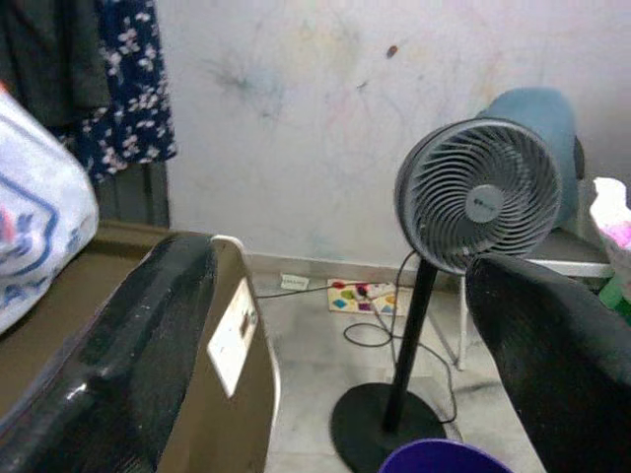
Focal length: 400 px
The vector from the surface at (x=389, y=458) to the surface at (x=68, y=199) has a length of 58 centimeters.
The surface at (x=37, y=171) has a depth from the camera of 29 centimeters.
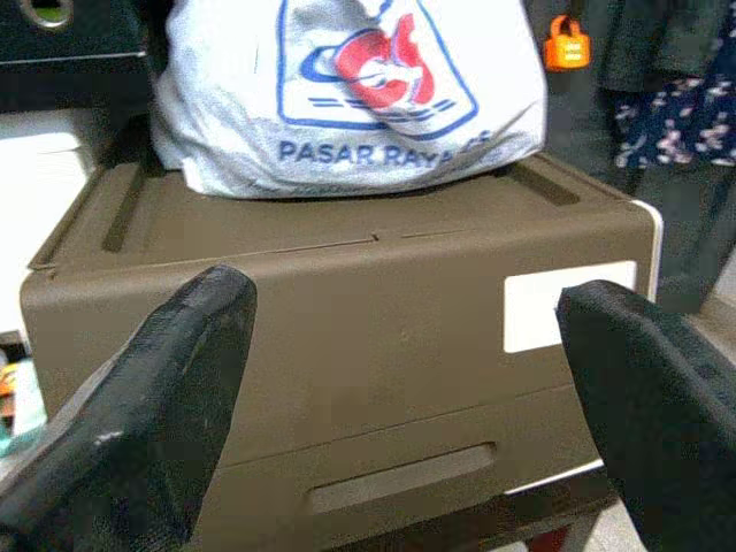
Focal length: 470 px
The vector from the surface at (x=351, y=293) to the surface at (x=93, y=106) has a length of 23 centimeters.
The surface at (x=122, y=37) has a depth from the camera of 30 centimeters.
